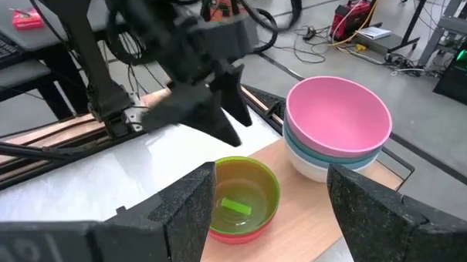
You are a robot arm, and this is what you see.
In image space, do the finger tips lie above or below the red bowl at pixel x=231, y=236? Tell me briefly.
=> In the photo, the finger tips are above the red bowl at pixel x=231, y=236.
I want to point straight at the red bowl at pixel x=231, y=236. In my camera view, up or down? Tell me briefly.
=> Should be down.
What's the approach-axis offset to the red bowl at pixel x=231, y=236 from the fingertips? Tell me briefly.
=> I'd say 0.144 m.
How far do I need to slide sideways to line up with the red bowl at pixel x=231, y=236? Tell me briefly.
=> Looks like 0.034 m to the left.
